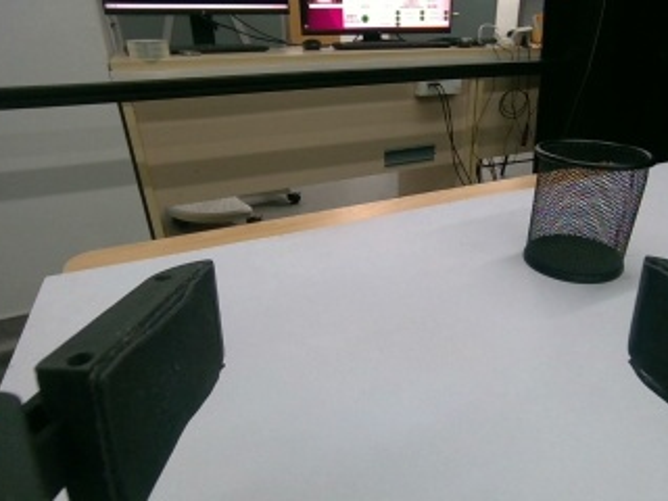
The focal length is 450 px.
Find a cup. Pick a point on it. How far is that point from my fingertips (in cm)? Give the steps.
Where the fingertips would meet: at (417, 280), depth ≈ 11.4 cm
Cup: at (587, 211), depth ≈ 34.2 cm
Ahead = object depth - fingertip depth = 34.2 - 11.4 = 22.8 cm
Right of the fingertips ≈ 14.8 cm
Down from the fingertips ≈ -3.7 cm
Straight-line distance = √(ahead² + right² + down²) = √(22.8² + 14.8² + (-3.7)²) = 27.4 cm
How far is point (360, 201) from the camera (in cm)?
233.4
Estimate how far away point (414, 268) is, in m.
0.391
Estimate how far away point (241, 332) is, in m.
0.310
